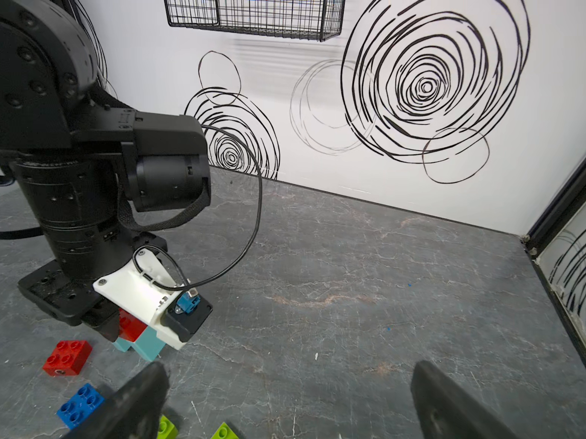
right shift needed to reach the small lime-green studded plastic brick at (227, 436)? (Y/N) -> N.
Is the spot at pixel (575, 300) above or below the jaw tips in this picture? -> Above.
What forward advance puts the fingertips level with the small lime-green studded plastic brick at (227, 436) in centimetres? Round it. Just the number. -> 8
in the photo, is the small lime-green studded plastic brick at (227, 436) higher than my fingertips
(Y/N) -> N.
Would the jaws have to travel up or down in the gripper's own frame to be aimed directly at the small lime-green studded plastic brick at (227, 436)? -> down
